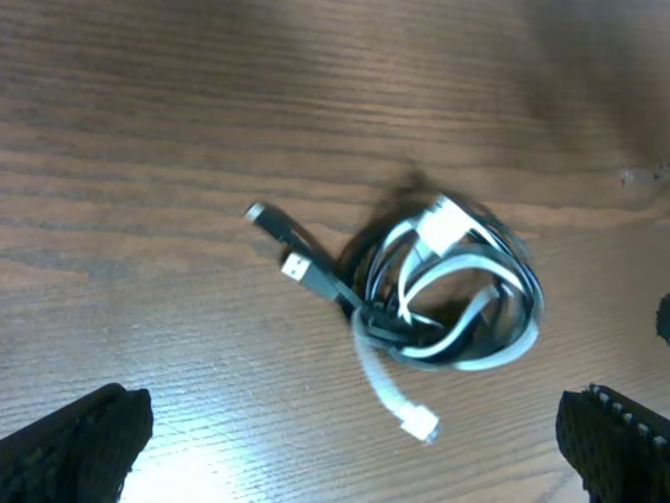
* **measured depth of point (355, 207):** 0.271 metres
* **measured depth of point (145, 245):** 0.228 metres
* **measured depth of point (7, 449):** 0.068 metres
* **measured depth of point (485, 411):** 0.306 metres
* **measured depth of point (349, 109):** 0.271 metres
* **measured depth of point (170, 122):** 0.233 metres
